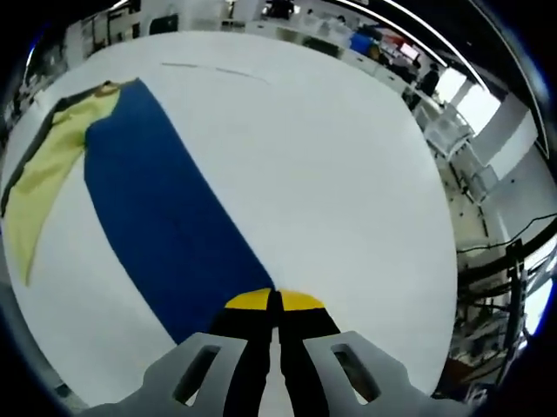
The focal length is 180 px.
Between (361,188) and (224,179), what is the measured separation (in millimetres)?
151

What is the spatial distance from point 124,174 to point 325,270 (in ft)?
0.682

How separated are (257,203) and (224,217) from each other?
3.1 cm

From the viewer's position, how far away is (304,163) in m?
0.193

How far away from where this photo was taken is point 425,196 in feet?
0.762

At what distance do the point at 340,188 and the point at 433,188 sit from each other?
246 millimetres

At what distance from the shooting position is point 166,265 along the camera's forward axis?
11.3 cm

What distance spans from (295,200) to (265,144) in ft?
0.246

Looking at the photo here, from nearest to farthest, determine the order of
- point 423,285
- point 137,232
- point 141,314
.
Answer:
point 141,314, point 137,232, point 423,285

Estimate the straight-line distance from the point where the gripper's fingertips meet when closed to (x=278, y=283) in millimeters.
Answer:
9

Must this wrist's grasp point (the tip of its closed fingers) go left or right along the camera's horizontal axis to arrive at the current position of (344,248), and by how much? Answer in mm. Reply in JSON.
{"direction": "right", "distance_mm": 50}

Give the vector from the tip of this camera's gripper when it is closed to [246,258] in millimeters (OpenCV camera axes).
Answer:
(-32, -20, 3)

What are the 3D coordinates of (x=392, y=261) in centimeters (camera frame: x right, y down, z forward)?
(12.2, 5.4, 15.9)

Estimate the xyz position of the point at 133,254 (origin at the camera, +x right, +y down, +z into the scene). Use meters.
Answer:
(-0.109, 0.035, 0.109)

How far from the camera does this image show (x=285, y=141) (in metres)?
0.205

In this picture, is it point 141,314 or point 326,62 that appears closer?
point 141,314

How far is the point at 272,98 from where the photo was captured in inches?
9.94

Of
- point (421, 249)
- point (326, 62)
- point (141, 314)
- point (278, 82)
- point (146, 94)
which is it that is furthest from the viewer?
point (326, 62)

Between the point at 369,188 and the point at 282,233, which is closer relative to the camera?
the point at 282,233

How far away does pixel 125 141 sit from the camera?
15.4cm

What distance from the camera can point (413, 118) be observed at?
1.484ft

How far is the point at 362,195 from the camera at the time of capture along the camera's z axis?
192 mm

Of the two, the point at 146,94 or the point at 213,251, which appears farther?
the point at 146,94

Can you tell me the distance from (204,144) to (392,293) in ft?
0.808

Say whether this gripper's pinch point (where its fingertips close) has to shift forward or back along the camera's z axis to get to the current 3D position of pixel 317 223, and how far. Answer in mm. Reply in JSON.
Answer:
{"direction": "forward", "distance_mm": 33}

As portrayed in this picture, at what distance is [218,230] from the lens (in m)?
0.136

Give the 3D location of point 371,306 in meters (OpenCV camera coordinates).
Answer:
(0.086, 0.087, 0.133)
